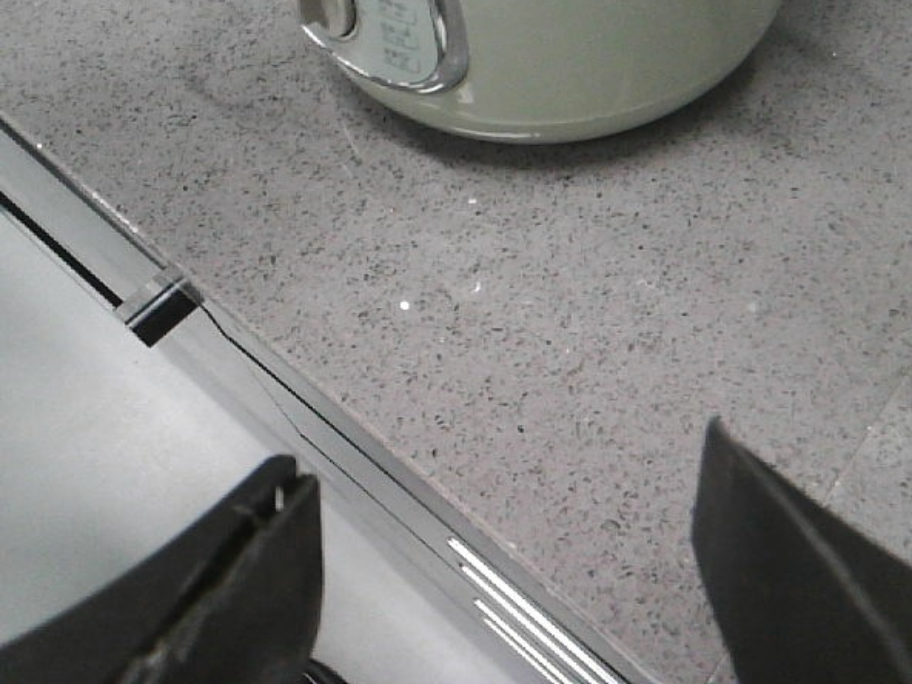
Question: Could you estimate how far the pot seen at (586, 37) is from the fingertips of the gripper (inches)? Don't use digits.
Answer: Nine inches.

